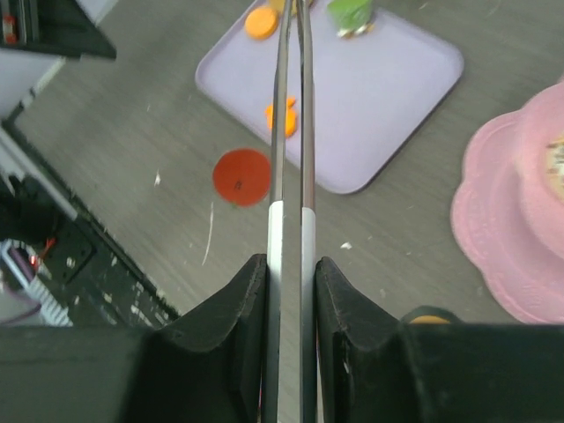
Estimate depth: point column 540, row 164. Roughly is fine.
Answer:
Approx. 0.27 meters.
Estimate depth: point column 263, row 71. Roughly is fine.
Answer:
Approx. 0.52 meters.
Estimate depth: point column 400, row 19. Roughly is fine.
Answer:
Approx. 0.48 meters.
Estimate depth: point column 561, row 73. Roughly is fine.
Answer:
Approx. 0.40 meters.
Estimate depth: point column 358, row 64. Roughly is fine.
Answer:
Approx. 0.48 meters.
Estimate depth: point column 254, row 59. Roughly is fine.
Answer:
Approx. 0.53 meters.
